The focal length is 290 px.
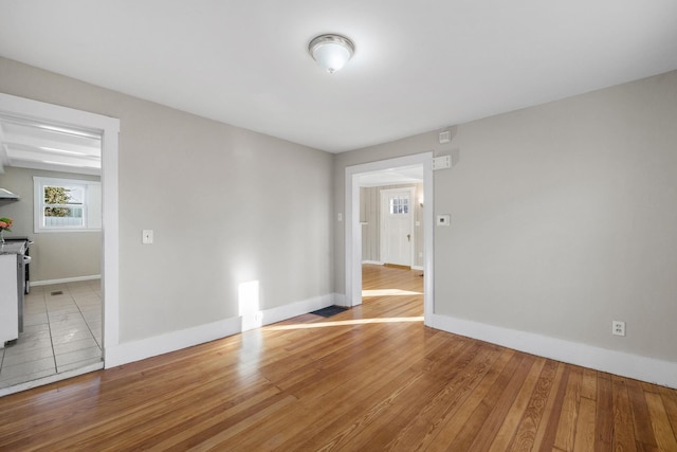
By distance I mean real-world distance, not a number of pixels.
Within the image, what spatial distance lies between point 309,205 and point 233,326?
191 cm

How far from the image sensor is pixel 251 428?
1.80 metres

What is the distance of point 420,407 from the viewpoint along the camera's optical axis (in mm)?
2023

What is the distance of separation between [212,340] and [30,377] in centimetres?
137

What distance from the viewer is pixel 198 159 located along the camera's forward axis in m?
3.09

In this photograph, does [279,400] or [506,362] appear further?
[506,362]

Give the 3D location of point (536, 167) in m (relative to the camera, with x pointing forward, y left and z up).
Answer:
(2.84, -1.93, 0.57)

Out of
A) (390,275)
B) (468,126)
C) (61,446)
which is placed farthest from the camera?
(390,275)

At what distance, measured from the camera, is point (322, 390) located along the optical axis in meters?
2.23

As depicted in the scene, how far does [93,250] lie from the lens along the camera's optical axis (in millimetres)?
6391

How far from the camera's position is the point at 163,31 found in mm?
1757

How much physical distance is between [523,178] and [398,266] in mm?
5657

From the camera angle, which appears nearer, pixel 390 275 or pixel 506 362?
pixel 506 362

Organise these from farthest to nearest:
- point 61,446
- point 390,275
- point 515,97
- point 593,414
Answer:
point 390,275, point 515,97, point 593,414, point 61,446

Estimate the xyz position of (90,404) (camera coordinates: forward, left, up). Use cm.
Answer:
(203, 173, -125)

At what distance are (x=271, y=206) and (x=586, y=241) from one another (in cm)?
333

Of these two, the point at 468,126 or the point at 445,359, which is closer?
the point at 445,359

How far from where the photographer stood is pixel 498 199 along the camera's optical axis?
3.07 m

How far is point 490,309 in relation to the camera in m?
3.13

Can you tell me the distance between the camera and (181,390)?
2.22 metres

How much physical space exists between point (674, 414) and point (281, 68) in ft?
11.8

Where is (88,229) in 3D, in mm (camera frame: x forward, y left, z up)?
(6410, 5510, -70)

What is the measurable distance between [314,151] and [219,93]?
195cm
